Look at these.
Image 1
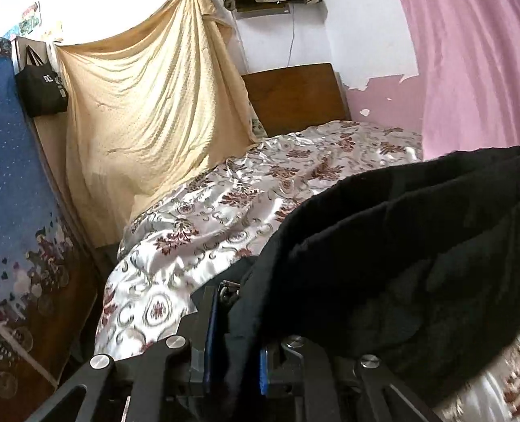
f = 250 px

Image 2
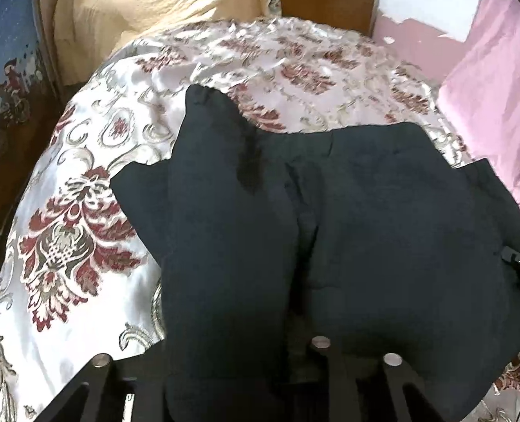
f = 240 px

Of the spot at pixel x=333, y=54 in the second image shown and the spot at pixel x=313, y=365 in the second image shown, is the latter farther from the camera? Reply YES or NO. NO
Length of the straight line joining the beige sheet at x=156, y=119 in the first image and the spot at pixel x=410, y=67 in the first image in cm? 139.6 centimetres
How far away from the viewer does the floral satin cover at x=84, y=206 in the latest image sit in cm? 19.3 centimetres
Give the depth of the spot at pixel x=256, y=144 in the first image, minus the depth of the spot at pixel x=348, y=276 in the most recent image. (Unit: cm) 146.1 centimetres
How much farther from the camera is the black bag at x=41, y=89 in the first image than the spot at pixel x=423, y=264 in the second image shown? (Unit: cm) 61.6 centimetres
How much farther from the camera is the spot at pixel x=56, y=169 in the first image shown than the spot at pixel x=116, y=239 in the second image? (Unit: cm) 80.1 centimetres
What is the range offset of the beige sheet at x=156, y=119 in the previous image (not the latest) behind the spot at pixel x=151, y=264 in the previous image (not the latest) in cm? 66.5 centimetres
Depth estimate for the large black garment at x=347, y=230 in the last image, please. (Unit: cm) 14.3 centimetres
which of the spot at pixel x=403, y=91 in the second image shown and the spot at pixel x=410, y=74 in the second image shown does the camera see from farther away The spot at pixel x=410, y=74 in the second image shown
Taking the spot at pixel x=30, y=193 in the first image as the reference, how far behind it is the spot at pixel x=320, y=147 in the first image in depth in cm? 62.6 centimetres
